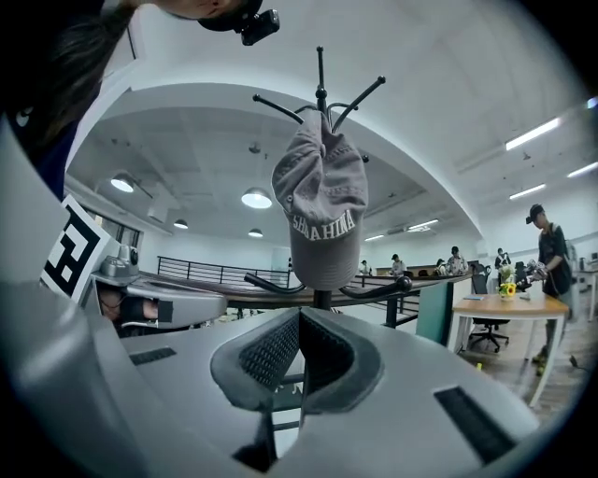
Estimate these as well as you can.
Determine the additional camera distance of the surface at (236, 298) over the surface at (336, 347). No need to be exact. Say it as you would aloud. Forty centimetres.
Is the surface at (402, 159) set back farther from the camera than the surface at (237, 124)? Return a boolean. False
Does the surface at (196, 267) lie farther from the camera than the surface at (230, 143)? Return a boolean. True
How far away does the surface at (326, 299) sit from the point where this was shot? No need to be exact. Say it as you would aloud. Twenty-three centimetres.
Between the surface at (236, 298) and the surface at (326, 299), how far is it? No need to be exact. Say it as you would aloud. Thirty-seven centimetres.
